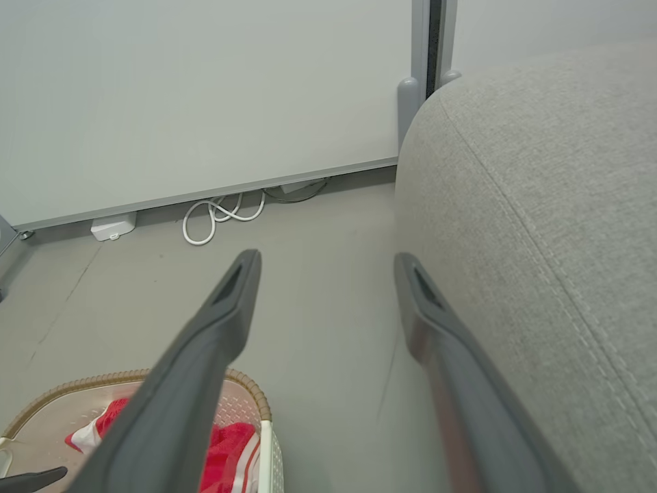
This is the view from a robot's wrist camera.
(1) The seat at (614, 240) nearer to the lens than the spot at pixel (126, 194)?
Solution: Yes.
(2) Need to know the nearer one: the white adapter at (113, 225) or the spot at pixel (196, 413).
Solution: The spot at pixel (196, 413) is closest.
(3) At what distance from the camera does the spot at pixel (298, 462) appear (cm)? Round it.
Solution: I'd estimate 42 cm.
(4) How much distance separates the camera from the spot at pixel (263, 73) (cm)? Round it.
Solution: It's 59 cm away.
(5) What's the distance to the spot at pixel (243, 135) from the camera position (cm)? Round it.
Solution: I'd say 67 cm.
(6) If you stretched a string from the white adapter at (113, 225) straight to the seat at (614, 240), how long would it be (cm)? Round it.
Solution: ~92 cm
